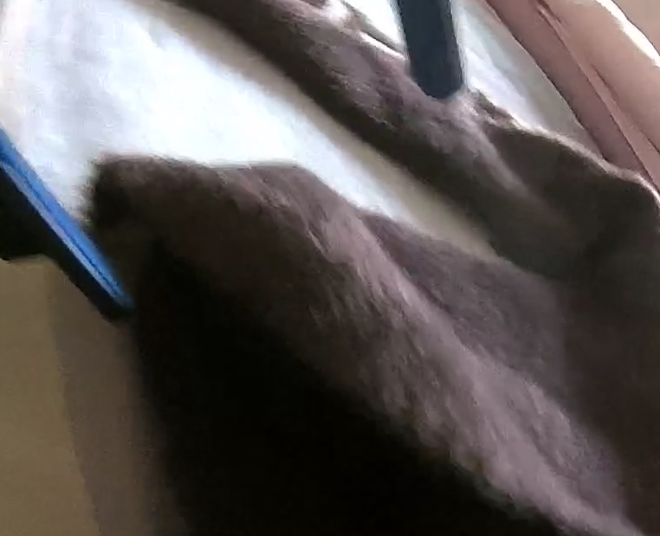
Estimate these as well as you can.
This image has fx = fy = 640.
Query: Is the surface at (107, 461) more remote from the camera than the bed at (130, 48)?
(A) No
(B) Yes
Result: A
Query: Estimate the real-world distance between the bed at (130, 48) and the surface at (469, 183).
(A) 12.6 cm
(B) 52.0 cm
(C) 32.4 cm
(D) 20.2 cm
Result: D
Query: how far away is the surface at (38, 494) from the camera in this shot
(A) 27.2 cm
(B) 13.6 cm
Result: B
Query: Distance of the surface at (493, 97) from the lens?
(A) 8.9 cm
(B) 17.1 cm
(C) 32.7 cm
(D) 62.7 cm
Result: D
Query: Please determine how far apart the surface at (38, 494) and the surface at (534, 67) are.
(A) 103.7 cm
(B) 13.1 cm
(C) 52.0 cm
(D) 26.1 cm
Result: A
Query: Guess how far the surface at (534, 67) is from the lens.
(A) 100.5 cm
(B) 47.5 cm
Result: A
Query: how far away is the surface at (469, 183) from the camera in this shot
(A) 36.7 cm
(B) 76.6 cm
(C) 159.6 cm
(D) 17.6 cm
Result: A
